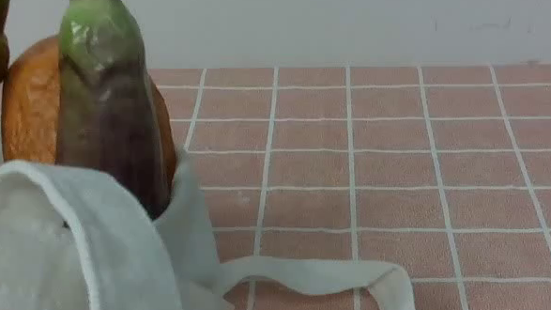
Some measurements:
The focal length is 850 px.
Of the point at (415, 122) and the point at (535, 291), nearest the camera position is the point at (535, 291).
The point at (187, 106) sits 55.1 cm from the camera.
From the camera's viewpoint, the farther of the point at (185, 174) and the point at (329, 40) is the point at (329, 40).
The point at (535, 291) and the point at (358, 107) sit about 19.9 cm from each other.
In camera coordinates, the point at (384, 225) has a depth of 42.8 cm.
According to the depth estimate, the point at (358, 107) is 54.2 cm from the camera.
